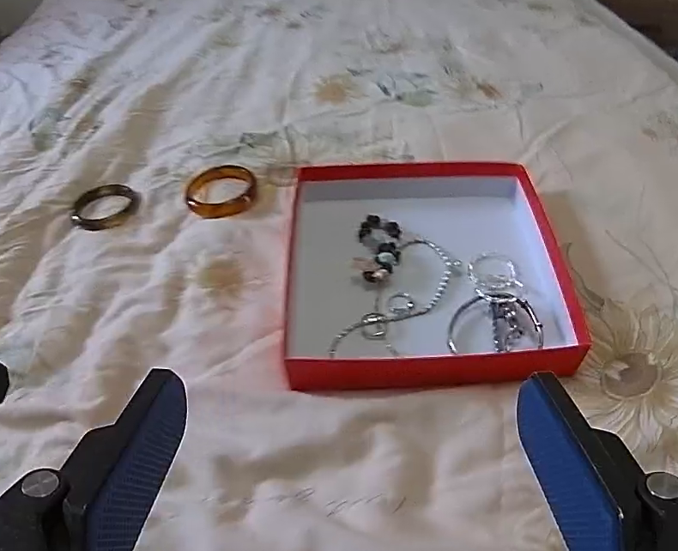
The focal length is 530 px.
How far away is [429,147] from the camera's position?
0.540 metres

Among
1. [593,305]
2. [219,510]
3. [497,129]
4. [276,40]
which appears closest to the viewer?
[219,510]

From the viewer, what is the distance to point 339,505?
0.951 feet

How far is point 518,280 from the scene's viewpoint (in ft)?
1.335

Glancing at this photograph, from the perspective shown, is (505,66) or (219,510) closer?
(219,510)

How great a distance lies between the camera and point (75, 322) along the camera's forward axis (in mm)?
423

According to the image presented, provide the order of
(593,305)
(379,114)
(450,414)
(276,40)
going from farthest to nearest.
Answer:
(276,40) → (379,114) → (593,305) → (450,414)

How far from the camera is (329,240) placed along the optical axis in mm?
453

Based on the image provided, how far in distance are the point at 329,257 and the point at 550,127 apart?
0.305 m

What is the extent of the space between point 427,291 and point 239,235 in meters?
0.179

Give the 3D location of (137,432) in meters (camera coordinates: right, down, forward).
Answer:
(-0.039, 0.031, 0.095)

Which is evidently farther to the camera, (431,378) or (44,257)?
(44,257)

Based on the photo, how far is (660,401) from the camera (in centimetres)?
30.3

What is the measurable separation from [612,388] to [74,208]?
543 millimetres

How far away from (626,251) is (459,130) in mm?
239

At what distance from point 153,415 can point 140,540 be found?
234 mm

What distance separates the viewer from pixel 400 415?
0.326m

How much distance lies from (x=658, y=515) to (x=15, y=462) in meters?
0.396

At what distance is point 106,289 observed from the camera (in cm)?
44.8

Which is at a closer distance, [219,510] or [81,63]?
[219,510]

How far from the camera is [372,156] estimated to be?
0.541 meters

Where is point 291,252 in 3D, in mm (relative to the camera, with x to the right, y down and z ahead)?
(-37, -17, 409)

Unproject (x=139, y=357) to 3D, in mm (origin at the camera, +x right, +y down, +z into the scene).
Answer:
(-154, 65, 387)
